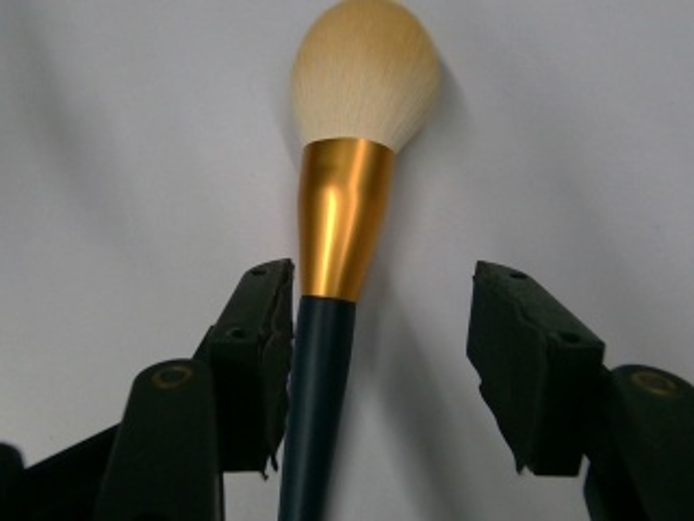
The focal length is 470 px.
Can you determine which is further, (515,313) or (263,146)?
(263,146)

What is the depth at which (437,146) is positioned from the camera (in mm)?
161

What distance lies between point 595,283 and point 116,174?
0.16m

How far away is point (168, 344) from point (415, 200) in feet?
0.30

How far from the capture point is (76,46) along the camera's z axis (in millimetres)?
179

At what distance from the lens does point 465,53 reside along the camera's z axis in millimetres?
169

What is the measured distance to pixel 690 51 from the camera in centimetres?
16.5

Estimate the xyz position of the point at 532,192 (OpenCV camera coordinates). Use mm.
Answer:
(61, -22, 155)

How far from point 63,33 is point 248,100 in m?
0.08

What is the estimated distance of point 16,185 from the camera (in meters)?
0.17

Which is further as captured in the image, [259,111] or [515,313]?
[259,111]

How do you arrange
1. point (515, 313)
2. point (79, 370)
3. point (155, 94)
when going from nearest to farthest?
point (515, 313)
point (79, 370)
point (155, 94)

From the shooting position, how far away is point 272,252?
155mm

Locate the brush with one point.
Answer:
[343,207]

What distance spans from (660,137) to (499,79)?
56 mm

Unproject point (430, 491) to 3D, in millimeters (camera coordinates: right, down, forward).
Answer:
(24, 66, 135)

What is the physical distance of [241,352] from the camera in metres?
0.06

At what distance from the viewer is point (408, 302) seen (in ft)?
0.49
